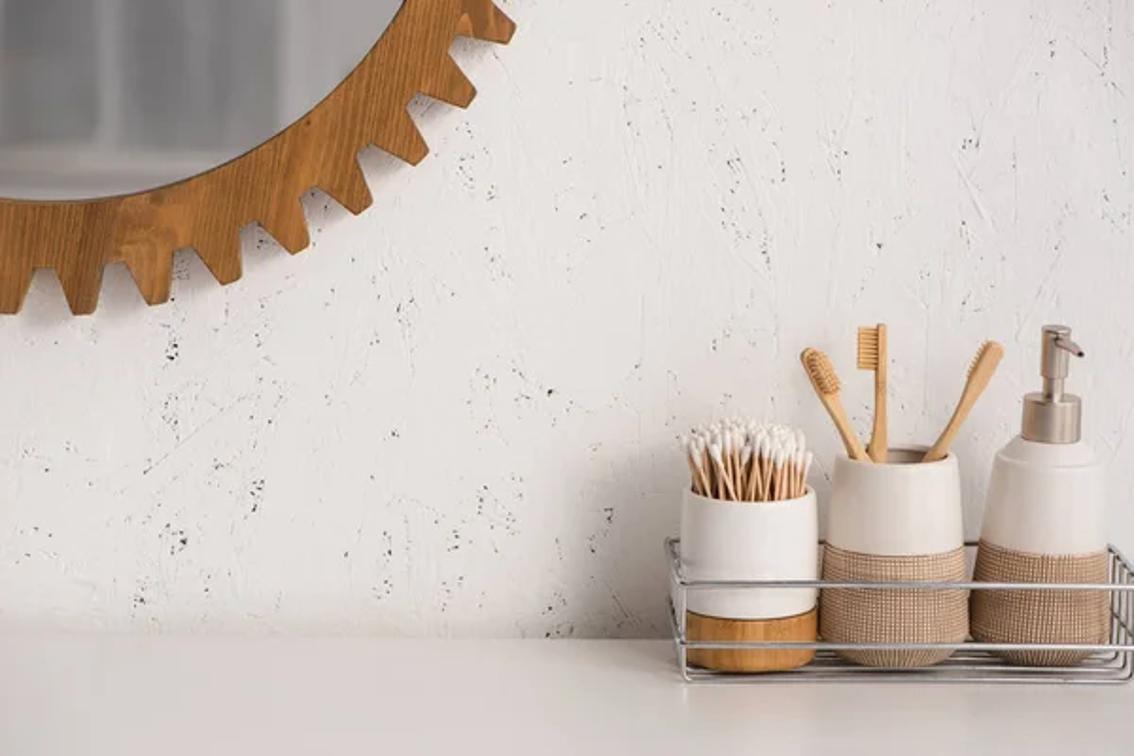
Question: If I'm looking through this camera, how far away is the bamboo toothbrush seen at 879,369, in centimetres?
Answer: ~115.5 cm

Question: If I'm looking through this camera, how far away is the ceramic cup seen at 894,550, in centimetres?
Answer: ~112.1 cm

Question: If I'm looking through this camera, how far away is the burlap band seen at 893,605, in centimetres?
Answer: ~112.1 cm

Question: If I'm looking through this camera, how far away is the dispenser nozzle, in centimetres?
Answer: ~112.4 cm

Question: If I'm looking through this camera, how far away is the bundle of cotton swabs, in centimetres?
Answer: ~112.3 cm

Question: If I'm looking through this camera, how far away is the soap dispenser, in centimetres?
Answer: ~112.2 cm

Question: Find the distance between point 335,499 and the camera. (Unit: centimetres)
Answer: ~120.9 cm

